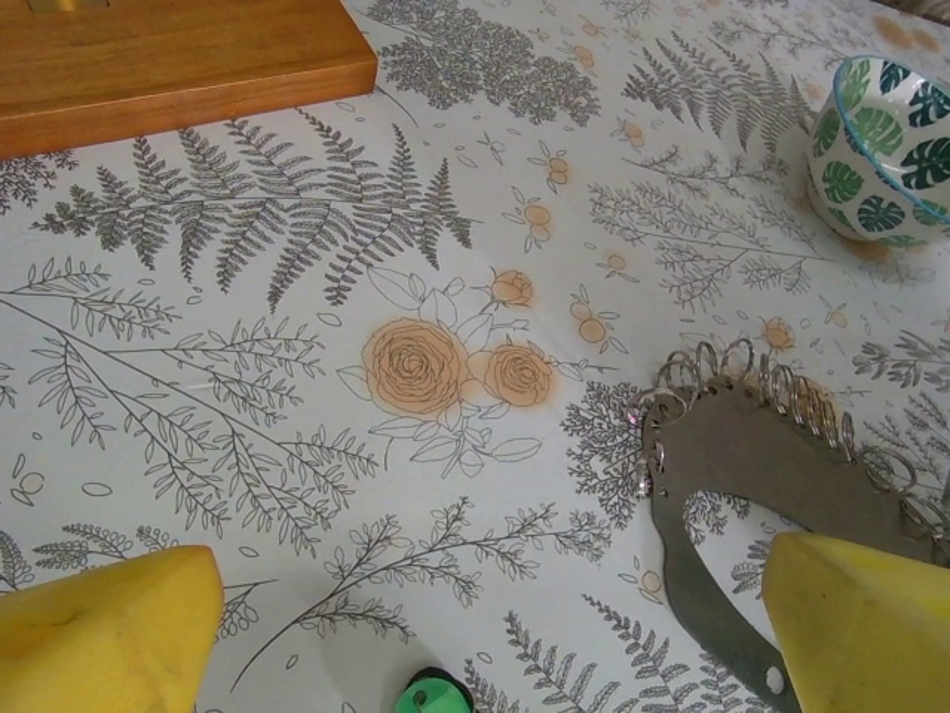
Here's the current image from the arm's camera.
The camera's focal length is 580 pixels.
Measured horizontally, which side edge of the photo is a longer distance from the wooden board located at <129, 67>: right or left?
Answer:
right
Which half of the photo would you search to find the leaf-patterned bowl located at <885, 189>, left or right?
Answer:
right
